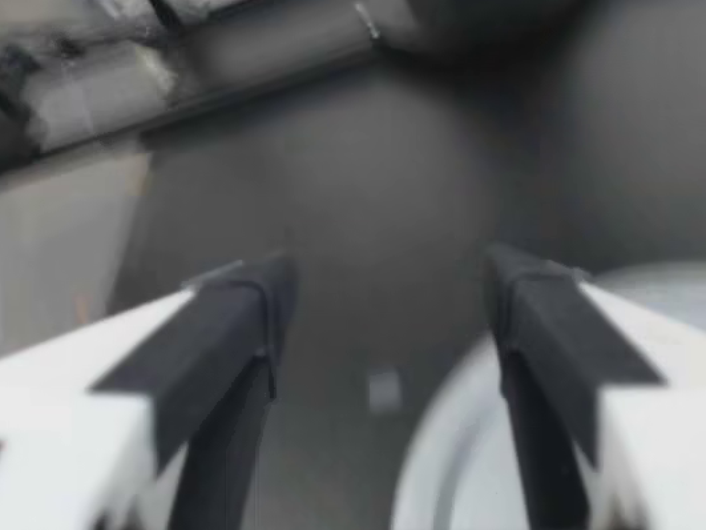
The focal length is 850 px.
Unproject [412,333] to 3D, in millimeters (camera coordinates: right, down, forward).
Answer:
(35, 40, 500)

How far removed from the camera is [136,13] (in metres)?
0.877

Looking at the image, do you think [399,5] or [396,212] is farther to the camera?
[399,5]

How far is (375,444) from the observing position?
45.5 centimetres

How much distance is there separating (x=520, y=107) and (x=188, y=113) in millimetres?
306

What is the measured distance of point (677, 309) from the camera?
43.3 cm

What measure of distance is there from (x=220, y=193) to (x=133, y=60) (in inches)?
11.62

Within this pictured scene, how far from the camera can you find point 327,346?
51.6 cm

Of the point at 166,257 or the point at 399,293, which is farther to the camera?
the point at 166,257

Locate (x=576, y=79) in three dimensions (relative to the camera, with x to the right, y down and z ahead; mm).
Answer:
(158, -131, 597)

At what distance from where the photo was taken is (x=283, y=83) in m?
0.729

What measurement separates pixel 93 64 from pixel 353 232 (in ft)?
1.577

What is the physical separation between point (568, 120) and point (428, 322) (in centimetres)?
18.0

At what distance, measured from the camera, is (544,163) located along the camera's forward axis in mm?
554

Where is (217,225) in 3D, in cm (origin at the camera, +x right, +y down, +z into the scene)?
(-10.2, -2.9, 63.8)

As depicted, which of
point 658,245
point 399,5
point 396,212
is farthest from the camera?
point 399,5

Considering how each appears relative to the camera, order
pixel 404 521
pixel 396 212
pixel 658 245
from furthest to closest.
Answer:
pixel 396 212
pixel 658 245
pixel 404 521

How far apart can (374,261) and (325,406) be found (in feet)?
0.363

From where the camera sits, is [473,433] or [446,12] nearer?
[473,433]

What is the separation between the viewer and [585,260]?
1.595 ft

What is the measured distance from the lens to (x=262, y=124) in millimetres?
707

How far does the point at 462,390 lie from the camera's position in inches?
17.39

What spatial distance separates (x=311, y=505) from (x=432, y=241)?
0.617ft
